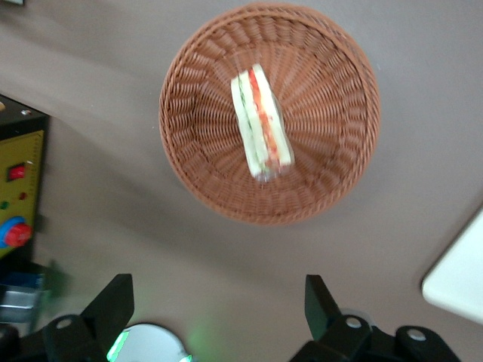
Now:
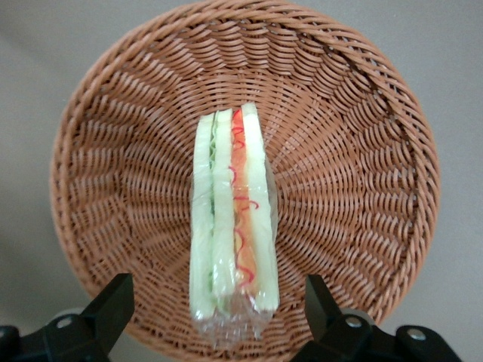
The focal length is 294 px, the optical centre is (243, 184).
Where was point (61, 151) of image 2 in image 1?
[163, 120]
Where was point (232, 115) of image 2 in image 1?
[248, 74]
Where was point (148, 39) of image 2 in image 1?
[194, 45]
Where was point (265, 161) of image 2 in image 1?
[271, 94]
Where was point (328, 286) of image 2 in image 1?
[332, 163]
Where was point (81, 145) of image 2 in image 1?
[172, 115]
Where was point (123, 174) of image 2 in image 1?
[195, 127]
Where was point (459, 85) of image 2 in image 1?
[388, 12]
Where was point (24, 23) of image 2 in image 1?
[120, 55]
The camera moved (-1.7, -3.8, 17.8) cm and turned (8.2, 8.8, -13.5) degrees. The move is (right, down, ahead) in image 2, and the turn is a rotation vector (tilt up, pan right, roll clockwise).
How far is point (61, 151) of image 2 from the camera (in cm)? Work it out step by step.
Match in image 1: (163, 120)
Lens distortion: small
With the camera's turn undone = (163, 120) rotated by (-8.2, -8.8, 13.5) degrees = (128, 138)
Shift in x = 128 - 61 = 67 px
Pixels from centre = 128 - 243 = -115 px
Depth = (focal length * move right - pixels from centre * move ahead) / shift = (294 * (-1.7) - (-115) * 17.8) / 67 = (-499.8 - (-2047)) / 67 = 1547.2 / 67 = 23.1 cm
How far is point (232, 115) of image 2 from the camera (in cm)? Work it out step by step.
Match in image 1: (248, 74)
Lens distortion: small
With the camera's turn undone = (248, 74) rotated by (-8.2, -8.8, 13.5) degrees = (224, 118)
Shift in x = 224 - 232 = -8 px, too small to triangulate
Depth by eye ≈ 22.3 cm
